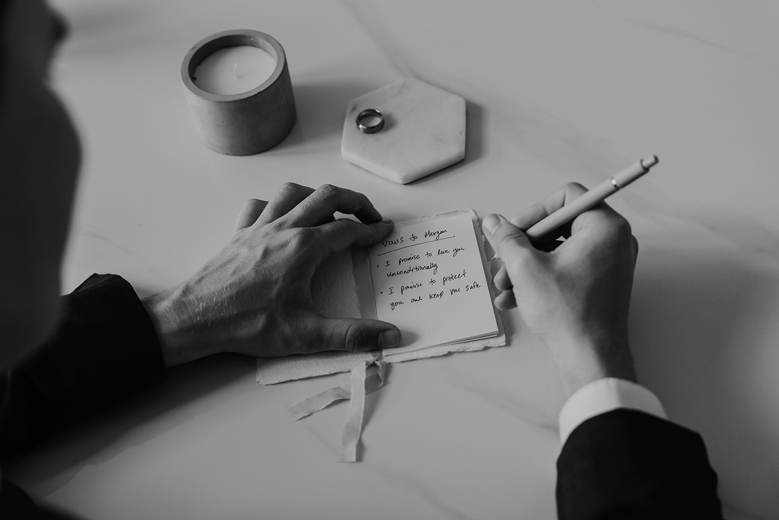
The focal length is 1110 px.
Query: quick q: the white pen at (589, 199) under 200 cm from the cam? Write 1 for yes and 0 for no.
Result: 1
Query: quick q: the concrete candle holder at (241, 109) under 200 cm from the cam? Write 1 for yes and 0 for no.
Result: 1
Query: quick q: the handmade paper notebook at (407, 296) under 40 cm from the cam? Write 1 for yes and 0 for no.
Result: 0
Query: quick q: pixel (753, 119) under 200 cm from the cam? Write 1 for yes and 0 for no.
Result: 1
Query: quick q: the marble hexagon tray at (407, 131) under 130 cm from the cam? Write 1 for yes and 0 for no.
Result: 1
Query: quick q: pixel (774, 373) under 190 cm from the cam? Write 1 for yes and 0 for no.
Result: 1
